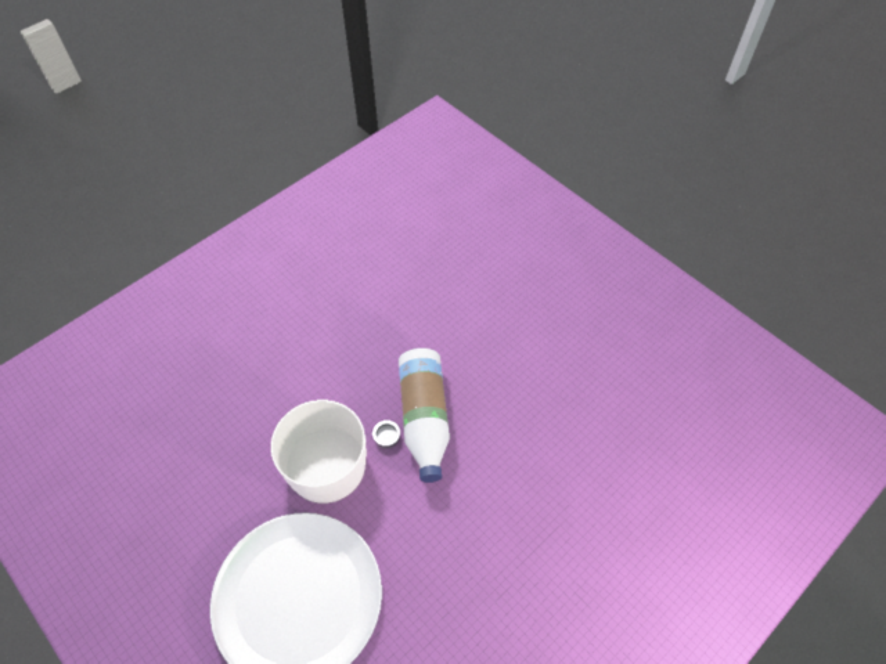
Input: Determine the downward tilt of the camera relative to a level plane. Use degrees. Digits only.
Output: 57
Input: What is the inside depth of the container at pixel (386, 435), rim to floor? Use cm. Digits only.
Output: 1.1
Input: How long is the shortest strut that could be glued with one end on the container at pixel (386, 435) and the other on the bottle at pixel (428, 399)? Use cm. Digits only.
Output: 1.0
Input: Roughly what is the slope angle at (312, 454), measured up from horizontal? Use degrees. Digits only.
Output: 0
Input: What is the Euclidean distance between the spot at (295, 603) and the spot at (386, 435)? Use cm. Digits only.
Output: 25.2
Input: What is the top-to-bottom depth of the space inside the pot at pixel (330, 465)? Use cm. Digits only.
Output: 7.3
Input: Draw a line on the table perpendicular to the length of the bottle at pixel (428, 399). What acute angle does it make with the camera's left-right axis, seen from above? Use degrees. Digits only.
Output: 6
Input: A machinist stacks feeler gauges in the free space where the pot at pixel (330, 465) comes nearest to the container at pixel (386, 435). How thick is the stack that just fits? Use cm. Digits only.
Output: 1.9
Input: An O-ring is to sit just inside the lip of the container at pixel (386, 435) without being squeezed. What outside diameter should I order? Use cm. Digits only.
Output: 3.1
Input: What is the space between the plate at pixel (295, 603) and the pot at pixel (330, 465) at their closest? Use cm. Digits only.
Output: 1.8
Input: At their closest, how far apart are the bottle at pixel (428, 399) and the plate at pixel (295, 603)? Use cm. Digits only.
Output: 10.6
